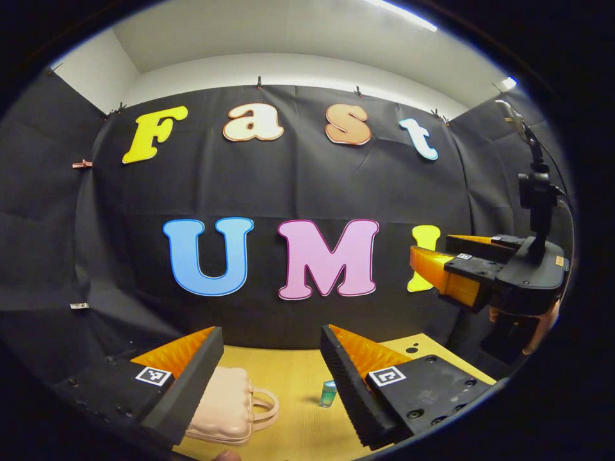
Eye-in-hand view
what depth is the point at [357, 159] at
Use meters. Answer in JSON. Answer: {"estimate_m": 0.762}
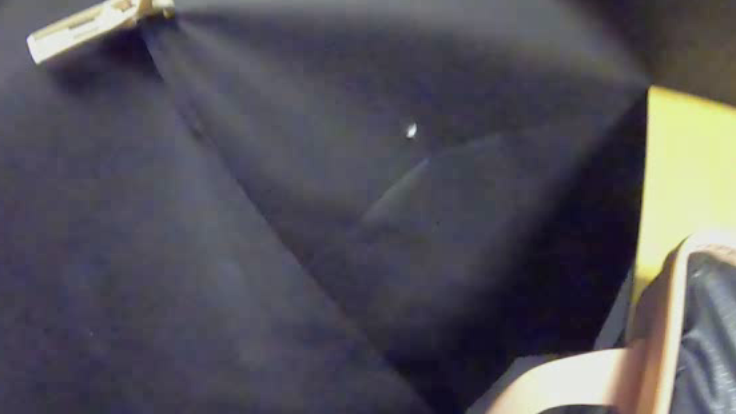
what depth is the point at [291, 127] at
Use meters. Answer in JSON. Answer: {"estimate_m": 0.342}
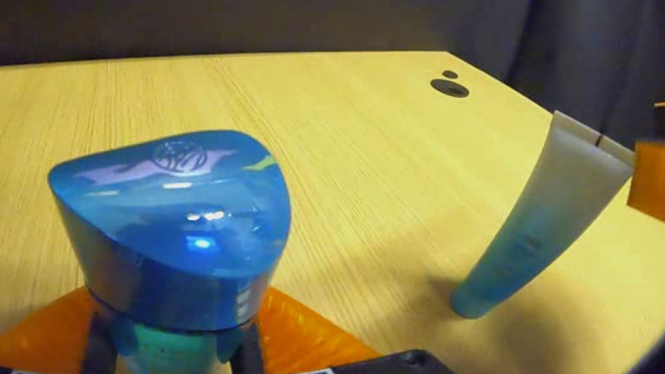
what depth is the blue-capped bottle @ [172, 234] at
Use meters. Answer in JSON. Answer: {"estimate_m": 0.067}
